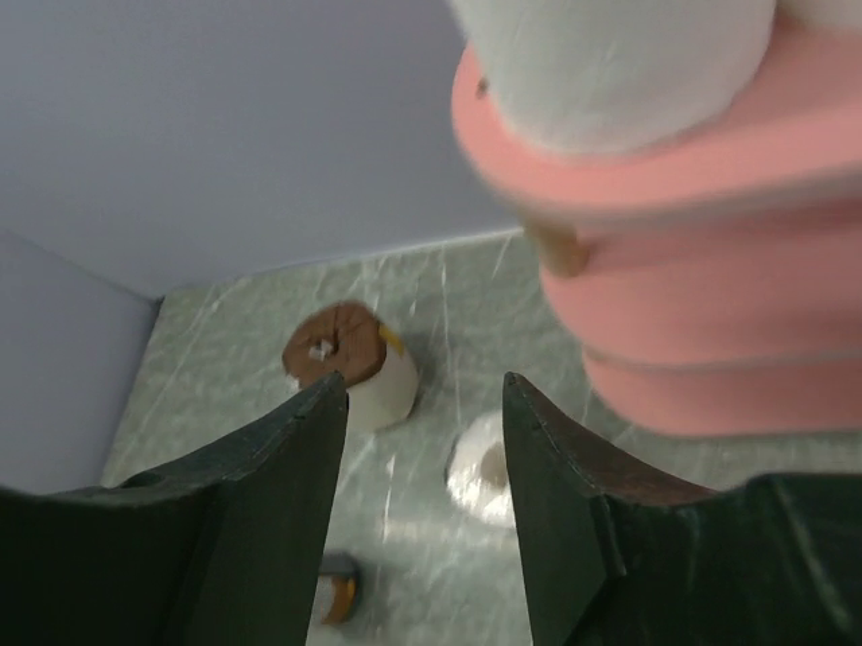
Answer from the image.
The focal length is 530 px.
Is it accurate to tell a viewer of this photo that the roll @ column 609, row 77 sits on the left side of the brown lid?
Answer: No.
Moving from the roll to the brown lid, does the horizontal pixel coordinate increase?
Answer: No.
